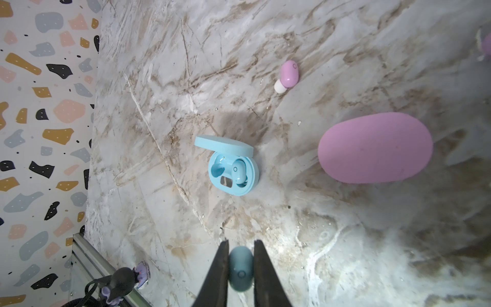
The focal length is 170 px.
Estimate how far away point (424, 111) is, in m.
0.114
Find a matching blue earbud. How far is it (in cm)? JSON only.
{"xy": [239, 177], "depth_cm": 16.2}
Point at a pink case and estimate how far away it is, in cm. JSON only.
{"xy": [374, 148], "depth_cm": 10.7}
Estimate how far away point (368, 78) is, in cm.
13.1
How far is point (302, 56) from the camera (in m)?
0.159
